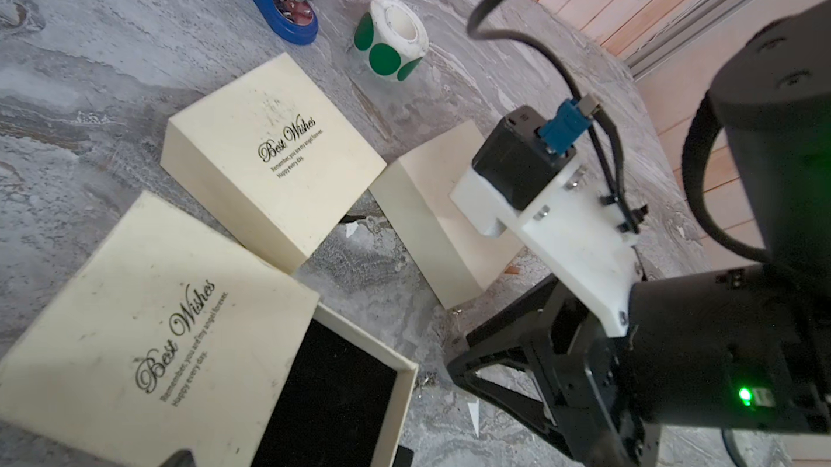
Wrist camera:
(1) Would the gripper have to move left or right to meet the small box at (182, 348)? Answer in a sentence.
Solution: In the photo, the small box at (182, 348) is found to the left of the gripper.
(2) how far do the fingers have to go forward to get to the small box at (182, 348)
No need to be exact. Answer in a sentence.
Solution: Looking down the gripper's axis, the fingertips are behind the small box at (182, 348) by 4cm.
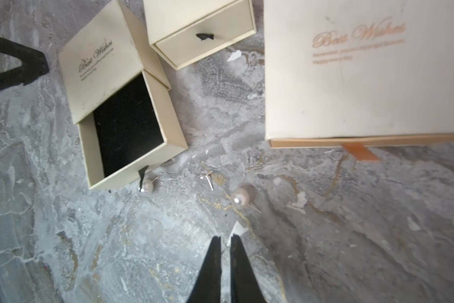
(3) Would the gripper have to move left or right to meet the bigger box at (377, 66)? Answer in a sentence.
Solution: In the photo, the bigger box at (377, 66) is found to the right of the gripper.
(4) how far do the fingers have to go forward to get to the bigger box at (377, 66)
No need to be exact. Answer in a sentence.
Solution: Looking down the gripper's axis, the fingertips are behind the bigger box at (377, 66) by 3cm.
